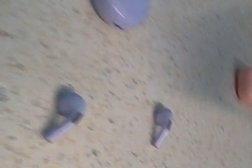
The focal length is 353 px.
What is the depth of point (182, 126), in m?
0.320
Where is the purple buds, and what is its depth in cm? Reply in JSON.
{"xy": [70, 104], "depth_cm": 20.7}
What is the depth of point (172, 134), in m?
0.306
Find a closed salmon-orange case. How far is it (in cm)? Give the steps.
Position in the image: (251, 86)
Edges: (251, 68), (251, 105)
Size in pixels = 105 - 68 = 37 px
True size: about 4.5 cm
Depth = focal length * true size / size in pixels = 353 * 4.5 / 37 = 42.9 cm
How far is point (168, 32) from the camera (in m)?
0.318
